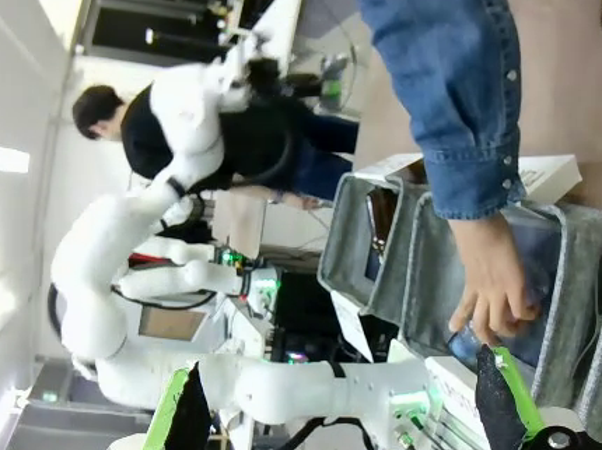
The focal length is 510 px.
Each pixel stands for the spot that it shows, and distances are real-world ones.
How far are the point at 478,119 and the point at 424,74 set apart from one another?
0.06 meters

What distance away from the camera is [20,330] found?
4.53 meters

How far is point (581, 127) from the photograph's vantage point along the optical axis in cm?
53.1

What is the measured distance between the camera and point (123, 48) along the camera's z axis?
5.56 metres

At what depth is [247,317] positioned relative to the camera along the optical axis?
7.319 feet

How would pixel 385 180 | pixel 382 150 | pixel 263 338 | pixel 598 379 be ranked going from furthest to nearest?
pixel 263 338
pixel 382 150
pixel 385 180
pixel 598 379

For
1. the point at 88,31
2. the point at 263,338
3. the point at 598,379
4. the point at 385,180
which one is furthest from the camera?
the point at 88,31

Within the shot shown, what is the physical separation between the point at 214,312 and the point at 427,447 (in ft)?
6.39

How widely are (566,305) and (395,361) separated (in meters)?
0.64

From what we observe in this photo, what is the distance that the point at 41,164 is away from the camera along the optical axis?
4.88 meters

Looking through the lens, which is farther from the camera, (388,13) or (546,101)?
(546,101)

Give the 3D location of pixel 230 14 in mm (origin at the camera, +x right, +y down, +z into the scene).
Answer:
(-747, -2205, 5009)

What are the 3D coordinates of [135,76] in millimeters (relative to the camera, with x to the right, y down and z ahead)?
(-1963, -1773, 5667)

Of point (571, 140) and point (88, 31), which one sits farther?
point (88, 31)

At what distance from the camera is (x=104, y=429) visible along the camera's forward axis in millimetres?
4252

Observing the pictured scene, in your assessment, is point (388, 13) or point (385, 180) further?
point (385, 180)

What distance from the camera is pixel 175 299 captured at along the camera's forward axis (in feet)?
6.95

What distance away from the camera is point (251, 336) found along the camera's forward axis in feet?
7.08

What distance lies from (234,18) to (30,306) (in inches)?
146.67

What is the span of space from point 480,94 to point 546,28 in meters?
0.29

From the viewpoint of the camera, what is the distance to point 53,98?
498.1cm

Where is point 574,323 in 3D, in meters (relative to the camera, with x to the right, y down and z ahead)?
(0.259, 0.091, 0.430)

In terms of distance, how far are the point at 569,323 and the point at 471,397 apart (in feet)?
0.51
